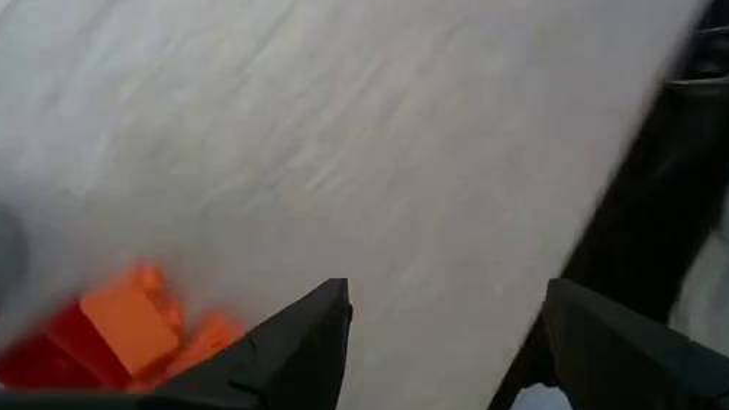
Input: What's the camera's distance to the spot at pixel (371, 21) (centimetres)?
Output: Approx. 22.9 centimetres.
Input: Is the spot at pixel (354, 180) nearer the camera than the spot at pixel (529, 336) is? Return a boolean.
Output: True
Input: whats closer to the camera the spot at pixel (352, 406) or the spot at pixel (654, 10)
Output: The spot at pixel (352, 406).
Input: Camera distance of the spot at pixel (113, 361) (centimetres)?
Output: Approx. 18.8 centimetres.
